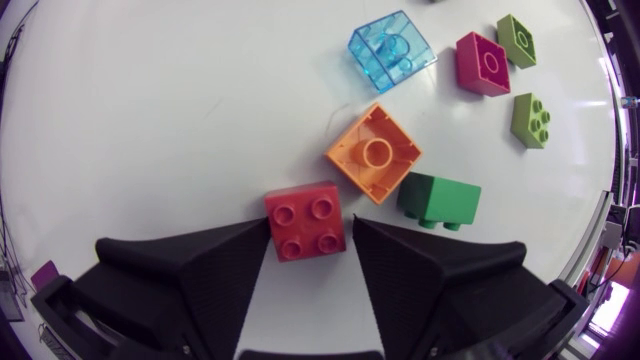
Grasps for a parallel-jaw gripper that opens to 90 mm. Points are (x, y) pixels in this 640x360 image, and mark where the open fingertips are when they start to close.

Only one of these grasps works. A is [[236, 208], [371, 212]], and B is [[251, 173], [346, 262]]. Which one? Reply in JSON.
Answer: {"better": "B", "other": "blocked"}

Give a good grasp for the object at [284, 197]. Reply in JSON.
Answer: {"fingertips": [[291, 167], [318, 261]]}

